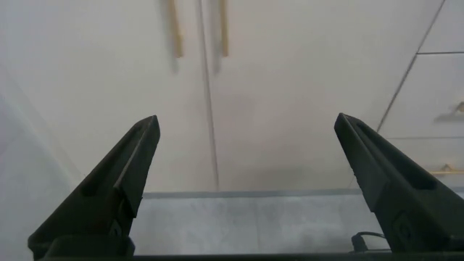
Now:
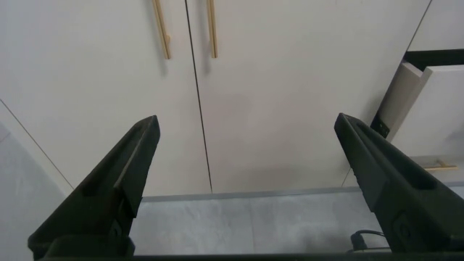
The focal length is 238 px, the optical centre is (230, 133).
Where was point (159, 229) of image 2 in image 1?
[165, 226]
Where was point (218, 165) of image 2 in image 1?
[225, 164]
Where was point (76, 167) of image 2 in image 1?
[85, 163]
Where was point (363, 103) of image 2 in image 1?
[371, 104]
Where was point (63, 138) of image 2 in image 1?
[74, 133]
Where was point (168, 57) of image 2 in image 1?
[180, 56]
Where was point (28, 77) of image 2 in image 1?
[43, 74]
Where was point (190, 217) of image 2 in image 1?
[195, 214]
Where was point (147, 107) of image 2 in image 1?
[157, 105]
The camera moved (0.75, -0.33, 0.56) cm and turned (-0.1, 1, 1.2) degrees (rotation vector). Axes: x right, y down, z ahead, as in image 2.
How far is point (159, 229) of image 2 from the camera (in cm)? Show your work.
Match in image 1: (165, 226)
Lens distortion: small
Without the rotation = (165, 226) rotated by (0.1, -1, -1.2) degrees = (163, 227)
Disparity in x = 163 - 159 = 4 px, too small to triangulate
Depth ≈ 72.2 cm
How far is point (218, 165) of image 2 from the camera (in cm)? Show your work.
Match in image 1: (225, 164)
Lens distortion: small
Without the rotation = (225, 164) rotated by (0.1, -1, -1.2) degrees = (221, 164)
Disparity in x = 221 - 218 = 3 px, too small to triangulate
Depth ≈ 59.7 cm
